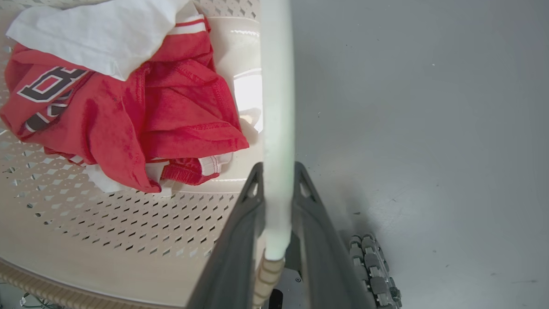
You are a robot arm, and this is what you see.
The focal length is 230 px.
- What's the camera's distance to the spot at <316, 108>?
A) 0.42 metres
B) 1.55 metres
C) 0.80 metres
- A)
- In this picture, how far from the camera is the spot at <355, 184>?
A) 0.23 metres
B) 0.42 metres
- B)
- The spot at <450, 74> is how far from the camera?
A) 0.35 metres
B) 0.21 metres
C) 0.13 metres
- A)
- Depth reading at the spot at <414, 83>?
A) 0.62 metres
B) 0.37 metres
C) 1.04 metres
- B)
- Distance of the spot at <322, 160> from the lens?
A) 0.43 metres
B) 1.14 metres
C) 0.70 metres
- A)
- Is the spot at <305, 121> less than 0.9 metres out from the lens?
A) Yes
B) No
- A)
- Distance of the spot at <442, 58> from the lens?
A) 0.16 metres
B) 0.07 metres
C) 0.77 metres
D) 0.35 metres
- D)
